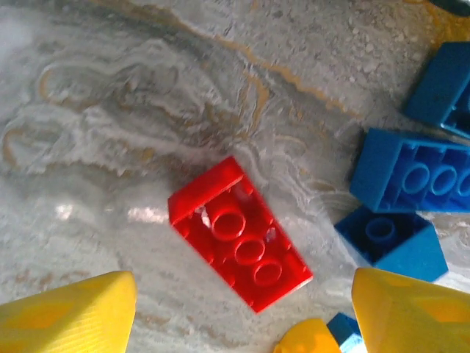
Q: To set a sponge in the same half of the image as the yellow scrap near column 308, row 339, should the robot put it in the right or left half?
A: right
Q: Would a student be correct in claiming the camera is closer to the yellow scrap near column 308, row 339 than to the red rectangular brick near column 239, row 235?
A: no
